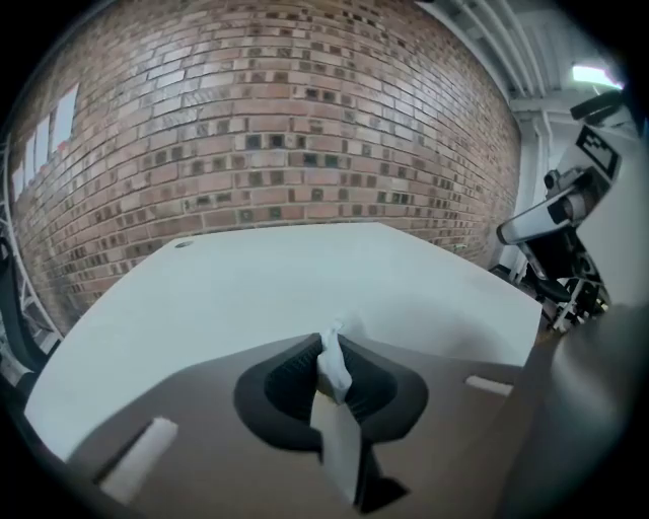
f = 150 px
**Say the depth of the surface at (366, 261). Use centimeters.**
30.3 cm

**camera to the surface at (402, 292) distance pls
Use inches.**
8.4 in

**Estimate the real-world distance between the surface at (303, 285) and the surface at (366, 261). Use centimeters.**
14.4 cm

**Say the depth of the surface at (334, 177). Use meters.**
0.515 m

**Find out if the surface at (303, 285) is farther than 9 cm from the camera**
yes

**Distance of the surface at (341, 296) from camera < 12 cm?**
no

